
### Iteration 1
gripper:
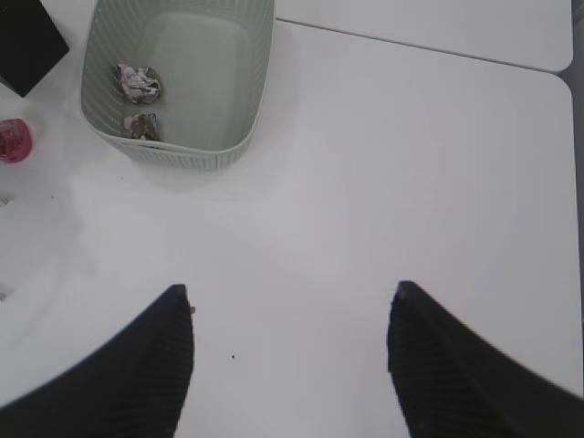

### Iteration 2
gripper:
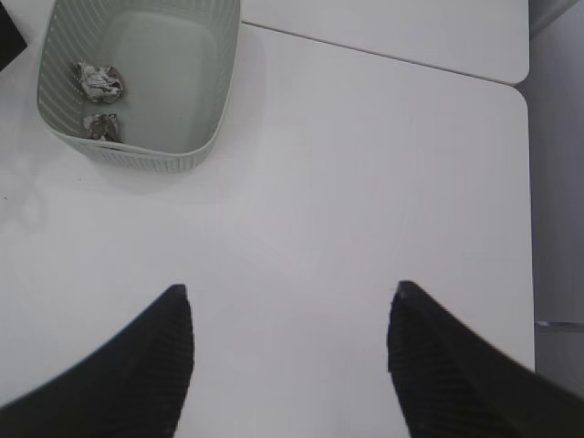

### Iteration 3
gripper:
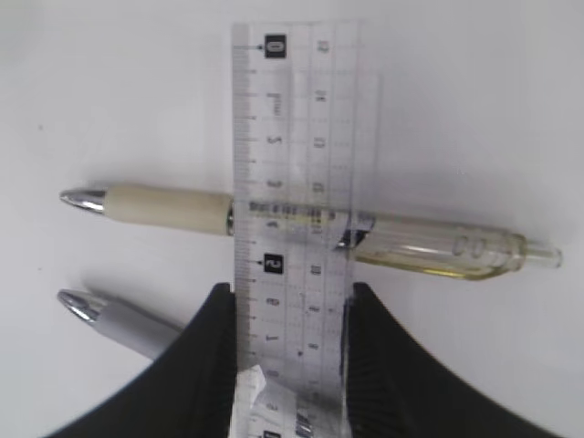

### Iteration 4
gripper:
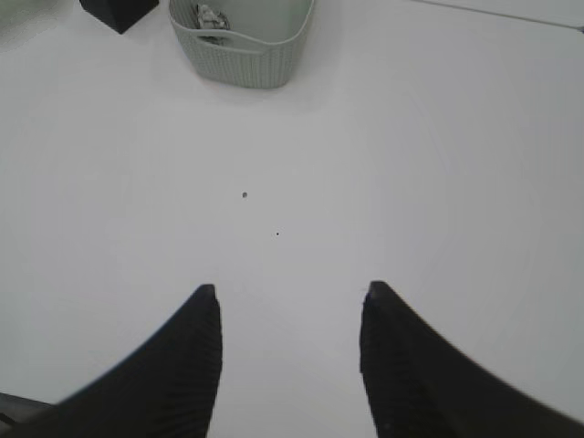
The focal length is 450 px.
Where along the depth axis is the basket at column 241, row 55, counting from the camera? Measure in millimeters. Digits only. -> 481
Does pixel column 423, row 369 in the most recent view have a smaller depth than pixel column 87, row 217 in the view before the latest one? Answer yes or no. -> Yes.
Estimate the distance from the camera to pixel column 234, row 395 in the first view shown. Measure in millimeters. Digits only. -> 421
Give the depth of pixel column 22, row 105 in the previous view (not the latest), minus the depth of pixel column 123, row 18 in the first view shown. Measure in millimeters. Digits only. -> -309
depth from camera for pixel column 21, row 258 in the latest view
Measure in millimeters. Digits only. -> 451
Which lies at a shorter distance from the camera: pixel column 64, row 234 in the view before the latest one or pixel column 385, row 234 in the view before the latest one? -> pixel column 385, row 234 in the view before the latest one
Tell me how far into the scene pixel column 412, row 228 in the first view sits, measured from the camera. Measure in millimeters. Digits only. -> 481
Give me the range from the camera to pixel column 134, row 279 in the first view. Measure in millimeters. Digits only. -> 434
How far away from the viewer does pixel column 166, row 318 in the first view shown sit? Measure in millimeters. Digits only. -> 96
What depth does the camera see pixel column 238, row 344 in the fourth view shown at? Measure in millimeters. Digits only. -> 423
